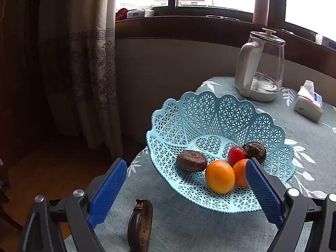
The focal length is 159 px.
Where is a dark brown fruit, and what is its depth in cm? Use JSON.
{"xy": [191, 160], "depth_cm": 19.9}
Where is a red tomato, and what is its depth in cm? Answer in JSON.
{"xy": [235, 154], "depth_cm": 21.9}
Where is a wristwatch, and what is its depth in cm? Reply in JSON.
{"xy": [137, 231], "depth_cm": 12.7}
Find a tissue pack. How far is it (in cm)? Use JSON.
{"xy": [309, 105], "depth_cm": 35.2}
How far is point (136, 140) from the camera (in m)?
1.15
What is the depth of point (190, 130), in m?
0.28
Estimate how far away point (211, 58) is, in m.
0.66
